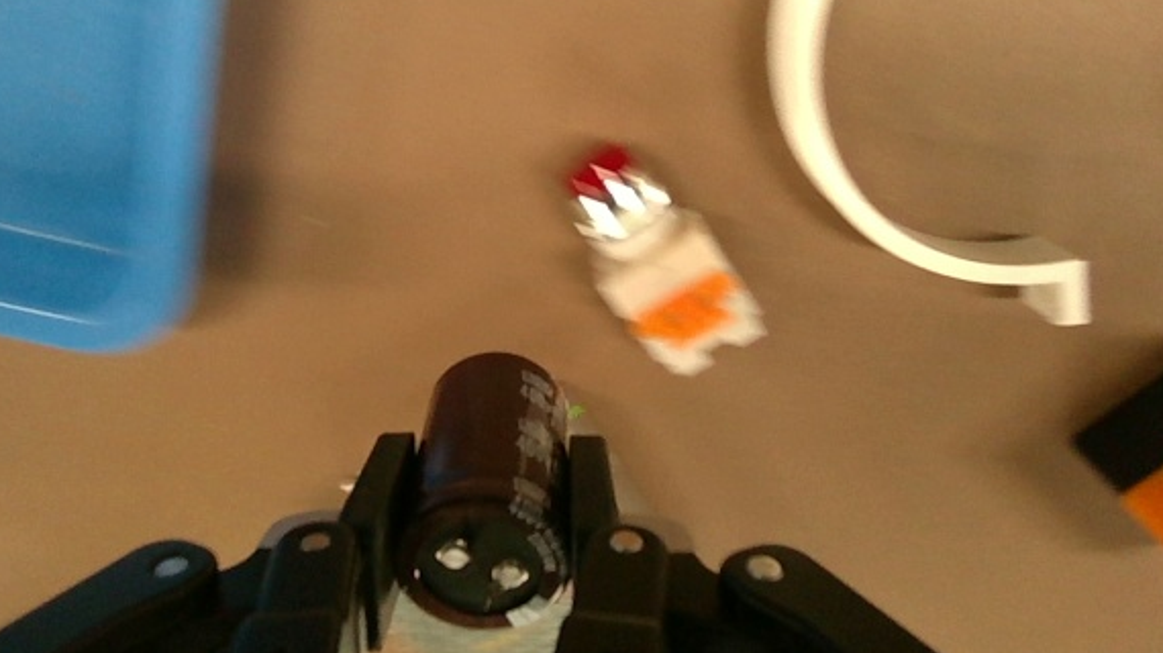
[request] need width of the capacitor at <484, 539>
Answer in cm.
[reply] 2.5 cm
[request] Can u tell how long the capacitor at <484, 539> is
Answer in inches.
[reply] 2.0 in
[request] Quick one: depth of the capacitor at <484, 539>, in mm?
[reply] 125 mm
